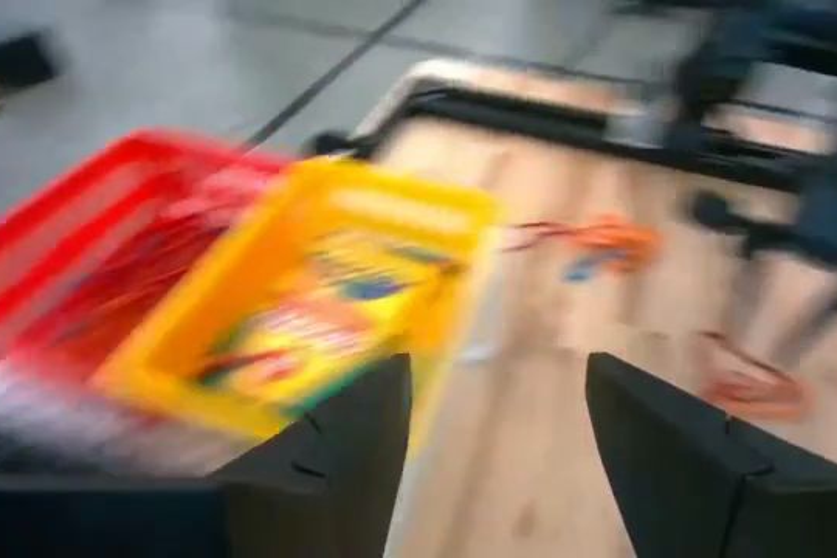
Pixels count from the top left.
Q: Which side of centre, left or right, is the only one the part of the red basket at [27, 258] is absent from?
A: right
Q: To tow the red basket at [27, 258] closer to the centre of the photo, which side of it should the rope be tied to, left or right?
A: right
